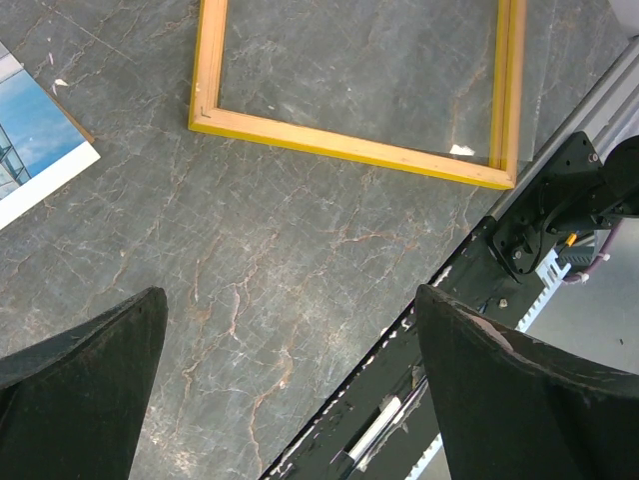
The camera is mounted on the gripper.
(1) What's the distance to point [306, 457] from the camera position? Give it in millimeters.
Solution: 375
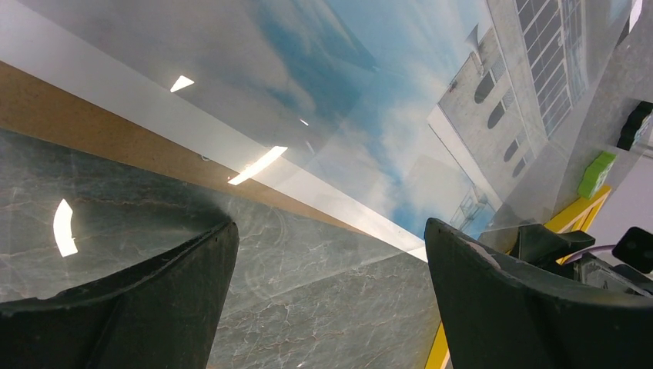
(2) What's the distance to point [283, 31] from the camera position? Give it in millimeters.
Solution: 117
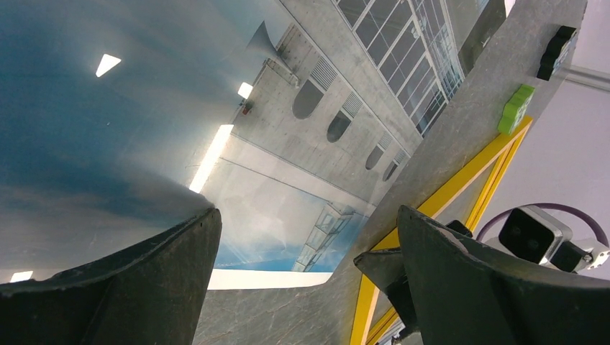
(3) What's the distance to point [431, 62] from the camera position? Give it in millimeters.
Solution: 220
